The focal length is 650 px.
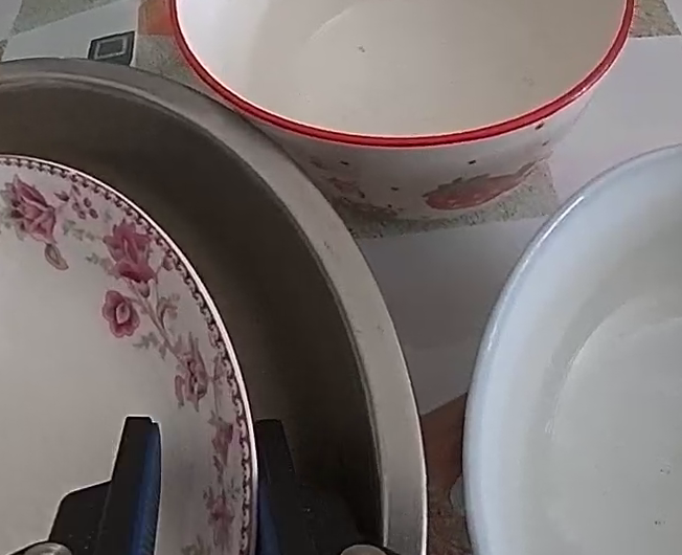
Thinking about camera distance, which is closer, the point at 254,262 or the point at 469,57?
the point at 254,262

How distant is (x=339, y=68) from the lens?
0.666 ft

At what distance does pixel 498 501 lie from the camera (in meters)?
0.103

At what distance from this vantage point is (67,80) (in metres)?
0.149

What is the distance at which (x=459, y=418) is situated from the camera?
158mm

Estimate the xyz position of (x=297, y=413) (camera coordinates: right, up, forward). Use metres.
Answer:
(-0.007, -0.025, 0.116)

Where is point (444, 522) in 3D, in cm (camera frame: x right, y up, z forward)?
(2.7, -5.9, 14.8)

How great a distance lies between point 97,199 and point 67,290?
0.088 feet

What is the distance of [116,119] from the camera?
145 millimetres

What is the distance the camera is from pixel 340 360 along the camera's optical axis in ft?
0.372

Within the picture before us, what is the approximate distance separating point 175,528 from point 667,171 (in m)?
0.123

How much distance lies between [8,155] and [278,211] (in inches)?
3.30

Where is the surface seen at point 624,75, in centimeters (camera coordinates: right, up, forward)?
(9.6, 6.3, 19.0)

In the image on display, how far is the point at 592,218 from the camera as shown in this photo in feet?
0.387

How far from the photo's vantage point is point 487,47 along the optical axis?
194 mm

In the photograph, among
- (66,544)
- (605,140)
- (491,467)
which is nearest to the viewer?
(66,544)

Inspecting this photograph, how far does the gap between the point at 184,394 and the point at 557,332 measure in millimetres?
76

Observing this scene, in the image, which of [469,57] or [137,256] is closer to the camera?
[137,256]

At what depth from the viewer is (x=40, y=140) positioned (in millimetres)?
152

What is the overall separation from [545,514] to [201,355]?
3.13 inches

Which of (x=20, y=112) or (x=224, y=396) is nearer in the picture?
(x=224, y=396)

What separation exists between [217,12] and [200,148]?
0.160 feet

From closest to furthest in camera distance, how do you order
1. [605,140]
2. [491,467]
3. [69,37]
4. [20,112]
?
1. [491,467]
2. [20,112]
3. [605,140]
4. [69,37]
